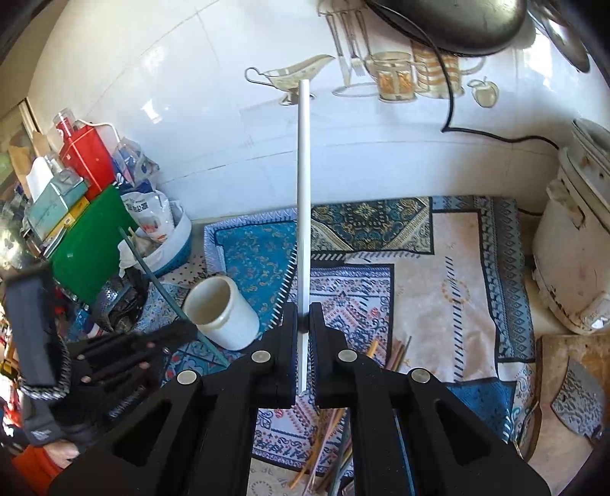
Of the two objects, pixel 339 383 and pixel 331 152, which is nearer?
pixel 339 383

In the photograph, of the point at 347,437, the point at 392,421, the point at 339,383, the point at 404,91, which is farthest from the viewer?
the point at 404,91

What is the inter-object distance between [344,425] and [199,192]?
52.0 centimetres

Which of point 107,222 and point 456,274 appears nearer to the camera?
point 456,274

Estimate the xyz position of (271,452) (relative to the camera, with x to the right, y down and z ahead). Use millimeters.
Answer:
(-35, 264, 226)

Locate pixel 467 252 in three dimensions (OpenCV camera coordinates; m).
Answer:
(0.295, 0.000, 0.333)

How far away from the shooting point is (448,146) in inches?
11.04

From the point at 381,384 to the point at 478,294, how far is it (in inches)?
13.38

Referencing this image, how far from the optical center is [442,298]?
0.302 metres

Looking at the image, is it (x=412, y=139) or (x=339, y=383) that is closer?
(x=339, y=383)

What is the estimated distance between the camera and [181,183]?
0.481 metres

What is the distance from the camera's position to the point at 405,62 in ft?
0.687

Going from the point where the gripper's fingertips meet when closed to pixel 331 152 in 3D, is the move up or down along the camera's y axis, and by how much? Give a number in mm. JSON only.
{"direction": "up", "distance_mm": 196}

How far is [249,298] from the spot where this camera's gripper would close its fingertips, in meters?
0.299

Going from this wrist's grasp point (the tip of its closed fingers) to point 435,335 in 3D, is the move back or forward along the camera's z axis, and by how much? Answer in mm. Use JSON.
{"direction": "forward", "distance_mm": 143}

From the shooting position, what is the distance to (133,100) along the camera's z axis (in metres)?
0.318

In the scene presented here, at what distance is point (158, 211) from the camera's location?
1.362ft

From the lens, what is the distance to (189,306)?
0.318m

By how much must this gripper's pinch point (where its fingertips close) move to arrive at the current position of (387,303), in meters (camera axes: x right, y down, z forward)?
(0.133, 0.042, 0.202)

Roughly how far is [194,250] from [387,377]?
0.551 metres

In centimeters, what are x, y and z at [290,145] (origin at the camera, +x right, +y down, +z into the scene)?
(-1.3, -17.6, 36.0)

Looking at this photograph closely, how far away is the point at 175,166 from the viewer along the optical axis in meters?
0.445

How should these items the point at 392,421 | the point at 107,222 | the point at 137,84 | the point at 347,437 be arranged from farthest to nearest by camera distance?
the point at 107,222 > the point at 137,84 > the point at 347,437 > the point at 392,421

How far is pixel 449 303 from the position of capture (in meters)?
0.294

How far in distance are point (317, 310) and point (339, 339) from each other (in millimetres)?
24

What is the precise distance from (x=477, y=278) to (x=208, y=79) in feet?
1.783

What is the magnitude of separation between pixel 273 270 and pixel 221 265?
0.366 feet
